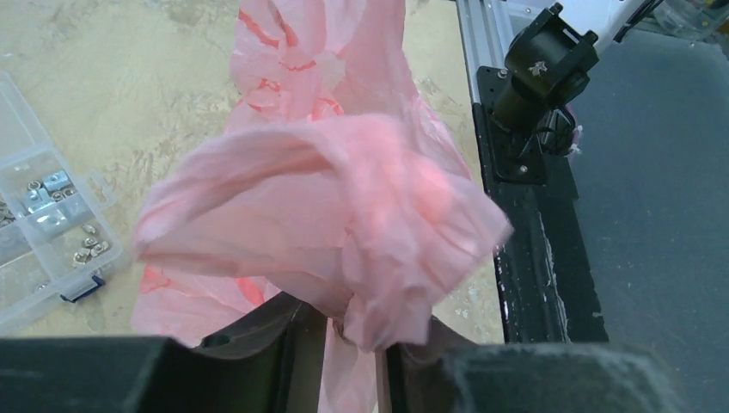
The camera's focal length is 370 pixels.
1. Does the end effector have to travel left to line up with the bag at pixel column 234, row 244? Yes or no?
Yes.
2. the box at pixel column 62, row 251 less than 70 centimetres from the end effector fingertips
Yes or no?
Yes.
